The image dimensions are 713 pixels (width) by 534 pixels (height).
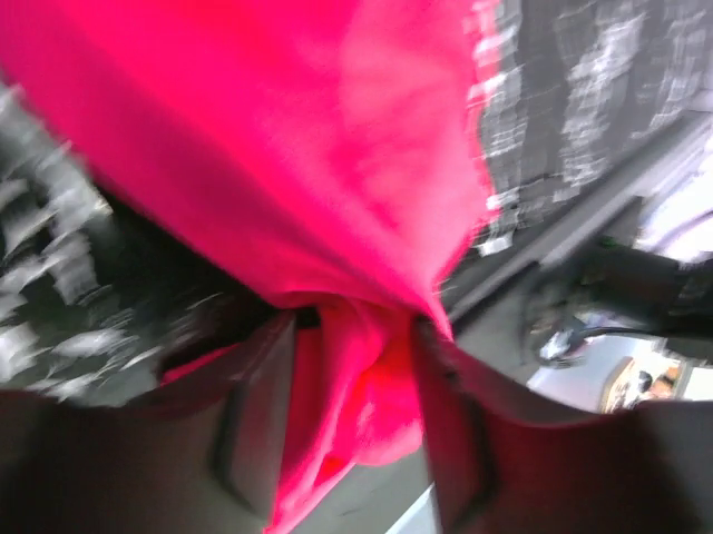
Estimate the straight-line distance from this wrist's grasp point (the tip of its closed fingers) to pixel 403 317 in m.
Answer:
0.02

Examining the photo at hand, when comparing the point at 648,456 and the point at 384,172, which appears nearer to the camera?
the point at 648,456

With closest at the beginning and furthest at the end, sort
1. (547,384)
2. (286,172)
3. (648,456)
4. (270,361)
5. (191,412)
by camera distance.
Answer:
(648,456) → (191,412) → (270,361) → (286,172) → (547,384)

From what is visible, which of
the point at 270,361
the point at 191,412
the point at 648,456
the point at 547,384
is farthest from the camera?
the point at 547,384

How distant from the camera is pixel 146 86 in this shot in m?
0.11

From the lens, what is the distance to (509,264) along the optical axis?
278 millimetres

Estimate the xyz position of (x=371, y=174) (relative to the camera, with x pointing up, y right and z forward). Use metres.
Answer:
(0.034, 0.005, 0.153)

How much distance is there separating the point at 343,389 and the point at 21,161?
111 mm

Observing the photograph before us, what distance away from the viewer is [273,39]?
0.411 ft

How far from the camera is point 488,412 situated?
2.78 inches

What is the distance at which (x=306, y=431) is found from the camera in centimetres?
14.7

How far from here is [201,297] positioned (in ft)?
0.47

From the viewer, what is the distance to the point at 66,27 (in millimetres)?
98

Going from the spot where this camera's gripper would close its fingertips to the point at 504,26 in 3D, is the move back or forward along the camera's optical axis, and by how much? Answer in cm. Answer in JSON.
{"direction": "forward", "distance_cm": 4.8}

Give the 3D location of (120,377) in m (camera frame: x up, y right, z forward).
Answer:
(-0.034, -0.075, 0.136)

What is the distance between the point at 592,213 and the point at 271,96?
297 millimetres

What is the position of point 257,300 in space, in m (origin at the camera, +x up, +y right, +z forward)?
(-0.011, -0.037, 0.161)

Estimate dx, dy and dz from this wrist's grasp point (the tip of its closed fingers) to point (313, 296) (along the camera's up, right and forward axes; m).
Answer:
(0.010, -0.013, 0.001)

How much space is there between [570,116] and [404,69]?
0.520 feet

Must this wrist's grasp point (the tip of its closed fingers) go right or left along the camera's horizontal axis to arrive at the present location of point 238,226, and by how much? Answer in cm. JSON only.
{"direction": "left", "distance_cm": 3.5}

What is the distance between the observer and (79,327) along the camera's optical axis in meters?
0.12

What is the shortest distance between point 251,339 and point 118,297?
0.146 feet

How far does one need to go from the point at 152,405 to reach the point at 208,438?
13mm

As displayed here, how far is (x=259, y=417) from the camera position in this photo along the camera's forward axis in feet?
0.32

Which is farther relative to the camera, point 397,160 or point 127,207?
point 397,160

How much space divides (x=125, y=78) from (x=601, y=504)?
127 millimetres
